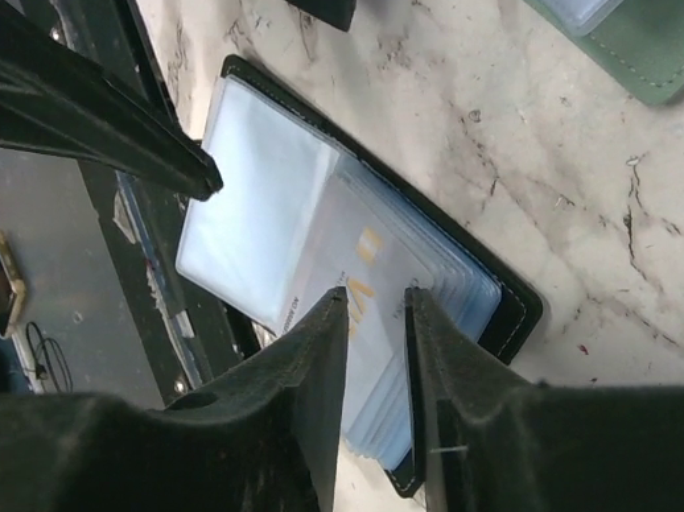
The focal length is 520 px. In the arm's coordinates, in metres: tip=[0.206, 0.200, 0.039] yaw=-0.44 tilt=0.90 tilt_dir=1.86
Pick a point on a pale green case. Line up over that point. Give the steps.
Pale green case: pixel (668, 29)
Spot straight below the gripper: (408, 287)
Offset right in the picture ~ 0.065 m
Offset up in the picture ~ 0.068 m
Picture right, in the arm's axes = (cos(yaw), sin(yaw)) = (cos(-0.44), sin(-0.44)) = (0.905, -0.426)
Picture up, in the arm's axes = (-sin(yaw), cos(yaw)) = (0.426, 0.905)
Move = offset right * picture right + offset up * picture up = 0.065 * (0.905, -0.426) + 0.068 * (0.426, 0.905) = (0.088, 0.034) m
Goal = tip + move = (0.206, 0.200) + (0.088, 0.034) = (0.294, 0.234) m
Length of the move = sqrt(0.088**2 + 0.034**2) = 0.094 m
Lined up to begin with (within 0.02 m)? 0.094 >= 0.02, so no
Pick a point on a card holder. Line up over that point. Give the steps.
Card holder: pixel (519, 313)
Spot straight below the gripper: (408, 287)
Offset right in the picture ~ 0.033 m
Offset up in the picture ~ -0.003 m
Picture right, in the arm's axes = (cos(yaw), sin(yaw)) = (cos(-0.44), sin(-0.44)) = (0.905, -0.426)
Picture up, in the arm's axes = (-sin(yaw), cos(yaw)) = (0.426, 0.905)
Move = offset right * picture right + offset up * picture up = 0.033 * (0.905, -0.426) + (-0.003) * (0.426, 0.905) = (0.029, -0.017) m
Goal = tip + move = (0.206, 0.200) + (0.029, -0.017) = (0.235, 0.183) m
Length of the move = sqrt(0.029**2 + (-0.017)**2) = 0.034 m
Lined up to begin with (within 0.02 m)? 0.034 >= 0.02, so no
